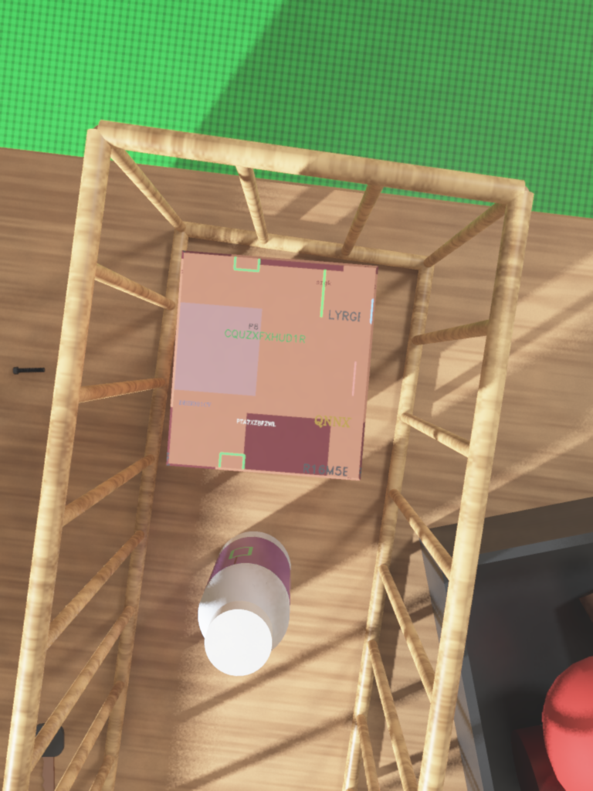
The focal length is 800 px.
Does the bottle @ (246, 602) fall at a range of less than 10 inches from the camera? no
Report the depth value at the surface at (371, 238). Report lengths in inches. 18.7
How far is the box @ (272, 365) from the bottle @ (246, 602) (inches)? 6.1
